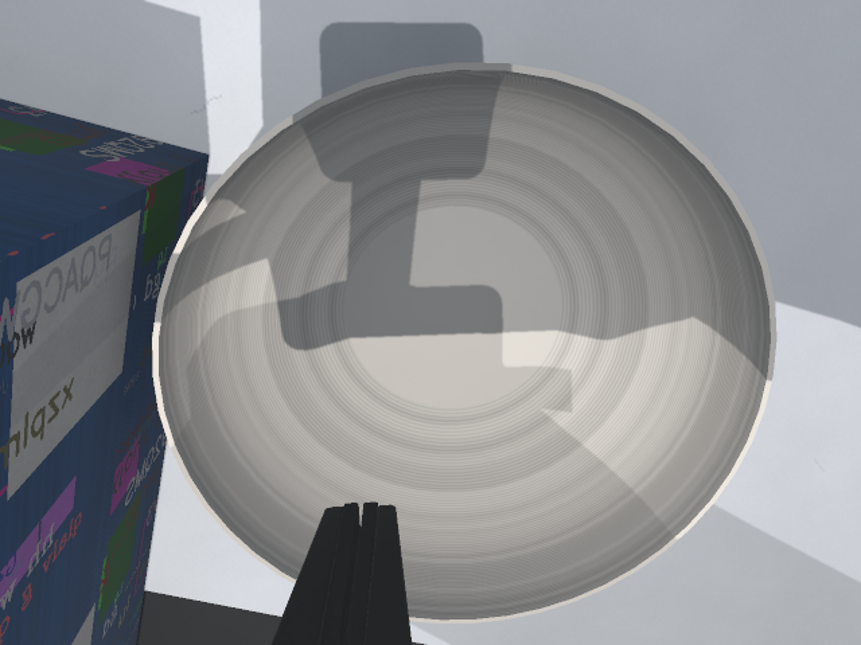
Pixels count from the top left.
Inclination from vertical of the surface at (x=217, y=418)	23 degrees
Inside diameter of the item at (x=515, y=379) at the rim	130 mm
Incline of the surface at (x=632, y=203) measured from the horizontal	46 degrees
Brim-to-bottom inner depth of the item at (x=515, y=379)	47 mm
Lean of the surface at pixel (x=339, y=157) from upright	44 degrees
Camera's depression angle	68 degrees
